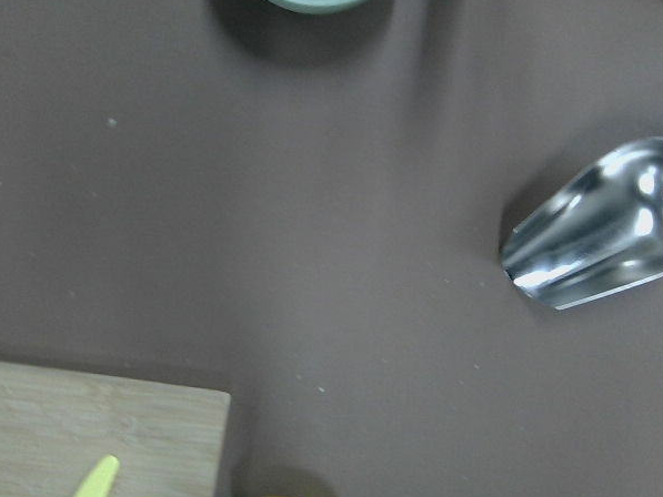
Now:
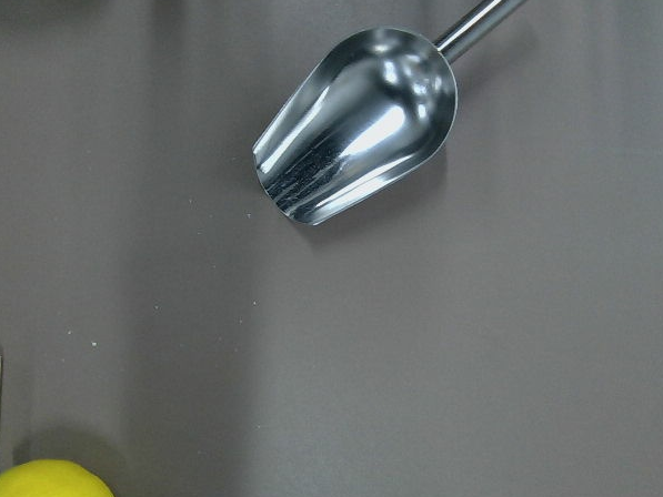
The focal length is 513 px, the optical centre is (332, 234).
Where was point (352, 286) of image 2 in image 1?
[564, 363]
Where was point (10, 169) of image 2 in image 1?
[257, 210]
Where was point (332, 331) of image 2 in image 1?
[541, 401]
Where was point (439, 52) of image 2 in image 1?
out of view
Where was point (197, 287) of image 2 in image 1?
[424, 348]
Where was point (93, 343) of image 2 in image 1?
[320, 389]
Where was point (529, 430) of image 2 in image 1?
out of view
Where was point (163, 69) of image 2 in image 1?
[420, 131]
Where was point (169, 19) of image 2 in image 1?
[431, 82]
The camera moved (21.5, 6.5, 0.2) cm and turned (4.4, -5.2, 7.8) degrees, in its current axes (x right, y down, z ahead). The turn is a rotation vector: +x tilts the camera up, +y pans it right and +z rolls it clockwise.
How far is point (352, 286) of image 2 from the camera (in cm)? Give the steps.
In image 1: (564, 363)
Lens distortion: small
Without the rotation = (564, 363) rotated by (-4.4, 5.2, -7.8) degrees = (648, 375)
Shift in x = 648 - 352 = 296 px
Pixels from centre = 648 - 332 = 316 px
Depth = (focal length · move right - pixels from centre · move ahead) / shift = (513 · 21.5 - 316 · 0.2) / 296 = (11029.5 - 63.2) / 296 = 10966.3 / 296 = 37.0 cm
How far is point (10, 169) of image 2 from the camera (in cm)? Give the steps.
In image 1: (257, 210)
Lens distortion: small
Without the rotation = (257, 210) rotated by (-4.4, 5.2, -7.8) degrees = (304, 257)
Shift in x = 304 - 10 = 294 px
Pixels from centre = 304 - 332 = -28 px
Depth = (focal length · move right - pixels from centre · move ahead) / shift = (513 · 21.5 - (-28) · 0.2) / 294 = (11029.5 - (-5.6)) / 294 = 11035.1 / 294 = 37.5 cm
